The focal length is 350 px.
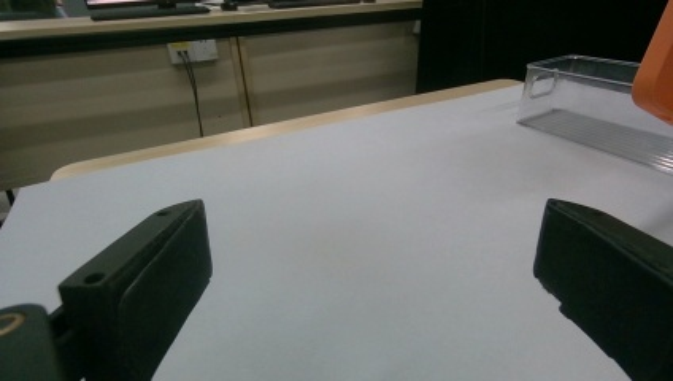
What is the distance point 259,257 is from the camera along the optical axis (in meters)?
0.249

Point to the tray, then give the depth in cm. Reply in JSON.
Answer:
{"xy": [586, 102], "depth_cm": 36.9}

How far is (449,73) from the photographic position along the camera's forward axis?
1495 mm

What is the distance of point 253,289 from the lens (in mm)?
223

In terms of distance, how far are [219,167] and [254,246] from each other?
0.145 metres

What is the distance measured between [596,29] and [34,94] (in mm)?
1781

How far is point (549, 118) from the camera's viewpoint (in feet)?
1.346

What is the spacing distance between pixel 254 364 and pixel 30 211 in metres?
0.280

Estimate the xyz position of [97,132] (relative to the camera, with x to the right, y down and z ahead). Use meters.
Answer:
(-0.885, -0.215, 1.263)

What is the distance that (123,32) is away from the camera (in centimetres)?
117.1

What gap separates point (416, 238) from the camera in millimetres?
260

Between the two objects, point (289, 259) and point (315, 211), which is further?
point (315, 211)

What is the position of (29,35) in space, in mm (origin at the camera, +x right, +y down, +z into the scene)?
(-956, -482, 1065)

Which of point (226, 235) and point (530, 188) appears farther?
point (530, 188)

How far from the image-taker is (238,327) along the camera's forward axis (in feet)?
0.654

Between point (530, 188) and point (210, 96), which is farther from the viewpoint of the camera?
point (210, 96)

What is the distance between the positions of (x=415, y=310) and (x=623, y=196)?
23.3 centimetres

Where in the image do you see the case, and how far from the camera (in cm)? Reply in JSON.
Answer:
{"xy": [656, 64], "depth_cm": 21.3}

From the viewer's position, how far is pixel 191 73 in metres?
1.329
